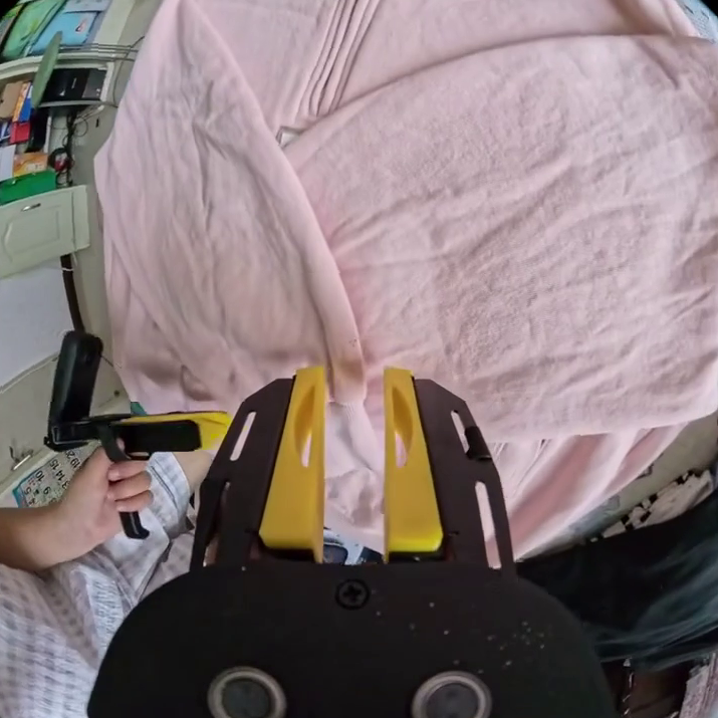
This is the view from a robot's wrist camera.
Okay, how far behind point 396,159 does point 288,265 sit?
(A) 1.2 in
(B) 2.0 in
B
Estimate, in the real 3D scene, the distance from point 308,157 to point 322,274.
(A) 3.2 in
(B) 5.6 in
A
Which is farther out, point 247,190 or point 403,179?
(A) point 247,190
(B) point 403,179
A
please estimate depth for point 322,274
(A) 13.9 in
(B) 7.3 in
B
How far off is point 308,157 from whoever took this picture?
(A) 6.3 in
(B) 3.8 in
A
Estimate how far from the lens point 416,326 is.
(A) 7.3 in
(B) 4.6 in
A
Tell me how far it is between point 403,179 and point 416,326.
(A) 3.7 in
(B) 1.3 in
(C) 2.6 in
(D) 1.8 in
A
